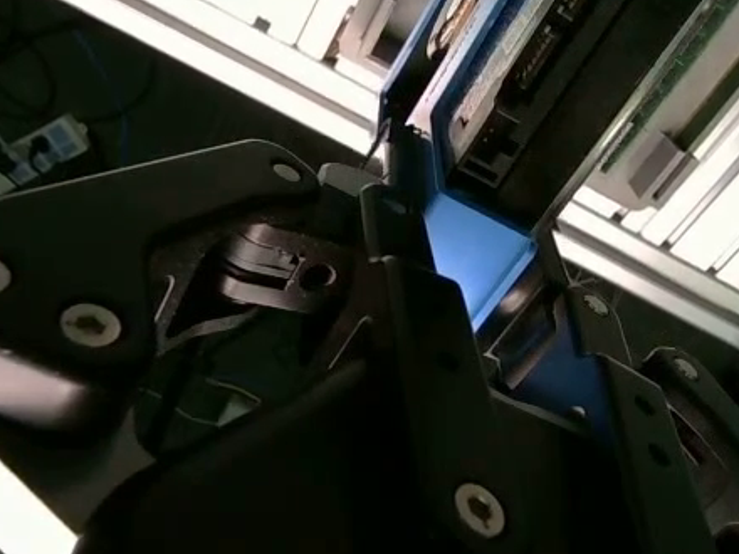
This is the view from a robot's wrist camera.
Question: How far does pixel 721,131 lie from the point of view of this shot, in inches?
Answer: Depth: 14.5 inches.

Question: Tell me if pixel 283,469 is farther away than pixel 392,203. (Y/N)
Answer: N.

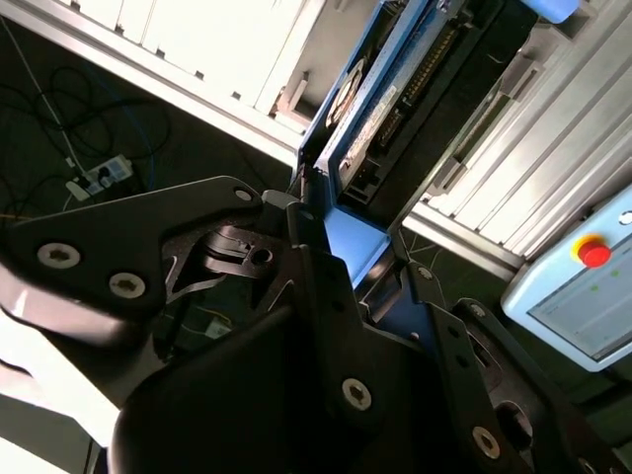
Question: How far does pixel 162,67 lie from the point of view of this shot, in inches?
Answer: Depth: 14.8 inches.

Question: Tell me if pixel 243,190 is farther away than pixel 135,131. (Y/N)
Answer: N.

